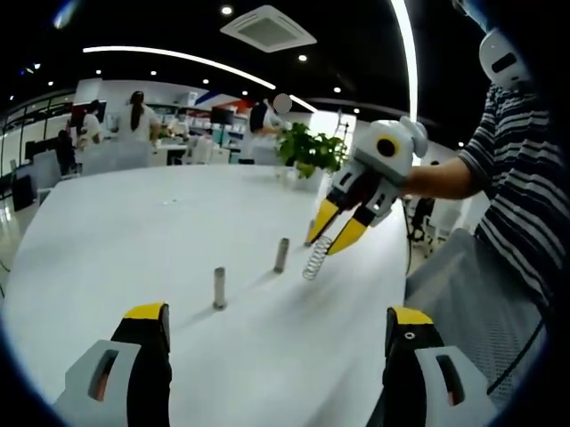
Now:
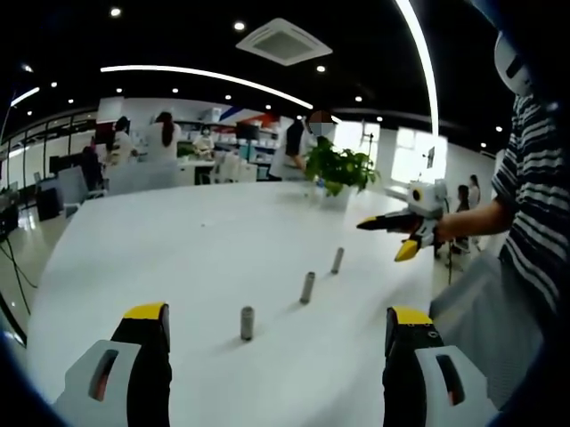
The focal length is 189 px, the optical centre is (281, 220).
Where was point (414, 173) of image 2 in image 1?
hidden
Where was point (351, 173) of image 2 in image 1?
[324, 155]
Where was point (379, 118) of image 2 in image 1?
[356, 110]
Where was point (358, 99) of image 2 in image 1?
[336, 90]
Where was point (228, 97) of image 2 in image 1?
[206, 81]
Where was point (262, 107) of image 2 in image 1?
[239, 92]
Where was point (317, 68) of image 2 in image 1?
[299, 57]
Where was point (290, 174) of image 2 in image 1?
[263, 158]
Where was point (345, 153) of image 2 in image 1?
[319, 137]
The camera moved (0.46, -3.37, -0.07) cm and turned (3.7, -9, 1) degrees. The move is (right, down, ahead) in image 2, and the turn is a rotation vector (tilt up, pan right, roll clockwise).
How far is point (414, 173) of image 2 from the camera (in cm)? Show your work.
Same point in image 1: hidden, so can't triangulate
Depth by eye ≈ 372.5 cm
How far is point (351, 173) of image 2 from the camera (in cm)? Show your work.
Same point in image 1: (324, 155)
Lens distortion: small
Without the rotation = (324, 155) rotated by (-3.7, 9, -1) degrees = (354, 165)
Disparity in y = 165 − 173 = -8 px, too small to triangulate
Depth by eye ≈ 82.9 cm
